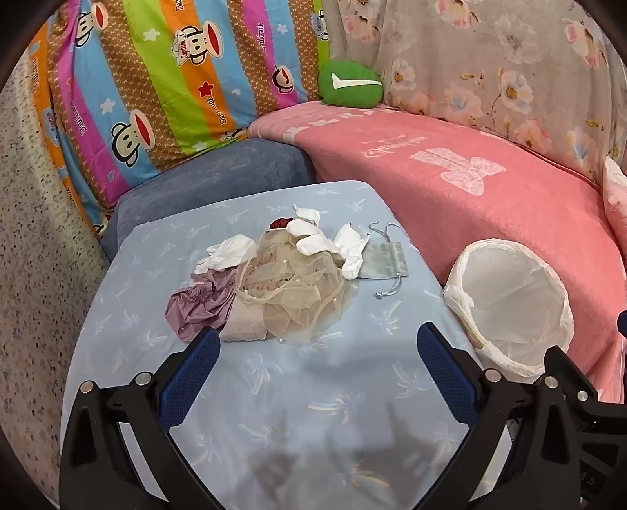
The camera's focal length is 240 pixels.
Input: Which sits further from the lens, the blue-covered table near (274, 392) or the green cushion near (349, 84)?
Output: green cushion
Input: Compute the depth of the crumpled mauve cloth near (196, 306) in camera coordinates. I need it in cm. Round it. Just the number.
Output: 28
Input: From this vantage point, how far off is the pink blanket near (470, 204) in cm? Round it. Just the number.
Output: 40
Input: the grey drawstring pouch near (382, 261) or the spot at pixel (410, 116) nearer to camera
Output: grey drawstring pouch near (382, 261)
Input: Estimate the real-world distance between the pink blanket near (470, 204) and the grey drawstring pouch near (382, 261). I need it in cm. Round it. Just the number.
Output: 24
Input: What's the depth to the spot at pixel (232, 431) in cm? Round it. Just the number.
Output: 20
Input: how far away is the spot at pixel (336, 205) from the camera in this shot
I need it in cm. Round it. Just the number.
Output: 49
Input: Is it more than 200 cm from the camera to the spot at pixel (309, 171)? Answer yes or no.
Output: no
